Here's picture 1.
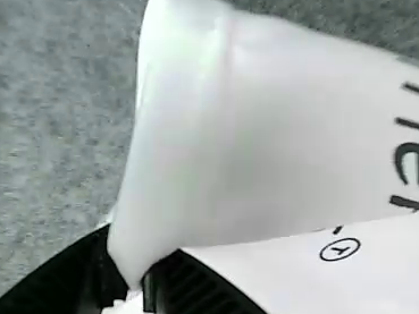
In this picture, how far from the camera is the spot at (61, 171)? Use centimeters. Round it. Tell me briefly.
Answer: Depth: 16 cm.
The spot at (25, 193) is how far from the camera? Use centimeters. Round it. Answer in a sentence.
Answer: It's roughly 17 cm from the lens.
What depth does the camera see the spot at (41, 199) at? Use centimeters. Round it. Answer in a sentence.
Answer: The spot at (41, 199) sits about 17 cm away.
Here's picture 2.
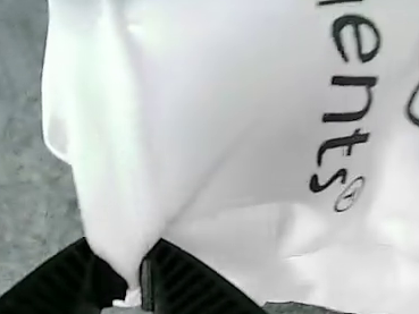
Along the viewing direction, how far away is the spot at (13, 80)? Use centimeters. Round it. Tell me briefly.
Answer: Approximately 16 cm.
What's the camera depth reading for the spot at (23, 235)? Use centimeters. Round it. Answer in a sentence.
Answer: The camera is 19 cm from the spot at (23, 235).
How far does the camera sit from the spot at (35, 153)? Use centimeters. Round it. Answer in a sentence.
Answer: I'd estimate 18 cm.
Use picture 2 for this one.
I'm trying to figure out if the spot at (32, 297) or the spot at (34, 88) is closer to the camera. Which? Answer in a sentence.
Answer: The spot at (32, 297) is nearer.
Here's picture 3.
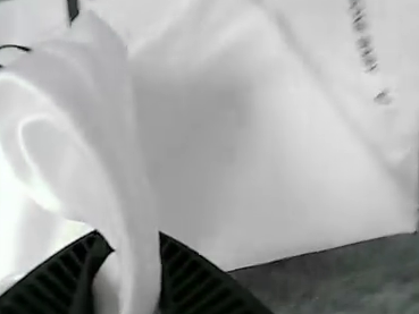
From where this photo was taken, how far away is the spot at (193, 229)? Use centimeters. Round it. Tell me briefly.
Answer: Close to 19 cm.
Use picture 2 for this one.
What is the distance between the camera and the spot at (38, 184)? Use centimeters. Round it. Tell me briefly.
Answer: Close to 18 cm.
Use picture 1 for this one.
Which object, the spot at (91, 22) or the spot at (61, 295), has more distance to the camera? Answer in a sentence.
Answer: It's the spot at (91, 22).
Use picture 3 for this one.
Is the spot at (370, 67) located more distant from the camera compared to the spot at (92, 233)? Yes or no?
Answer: yes
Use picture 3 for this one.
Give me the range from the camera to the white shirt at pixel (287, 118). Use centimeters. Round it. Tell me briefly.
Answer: 20 cm or so.
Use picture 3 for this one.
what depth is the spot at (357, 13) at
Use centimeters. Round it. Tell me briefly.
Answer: Approximately 19 cm.
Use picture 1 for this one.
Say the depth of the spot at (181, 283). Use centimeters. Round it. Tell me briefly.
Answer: 11 cm, roughly.
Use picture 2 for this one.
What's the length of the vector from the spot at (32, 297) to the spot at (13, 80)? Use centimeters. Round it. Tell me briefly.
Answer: approx 9 cm
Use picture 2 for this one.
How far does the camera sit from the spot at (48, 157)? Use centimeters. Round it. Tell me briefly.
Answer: 18 cm or so.
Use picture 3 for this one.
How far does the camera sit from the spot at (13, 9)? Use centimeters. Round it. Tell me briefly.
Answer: Close to 18 cm.
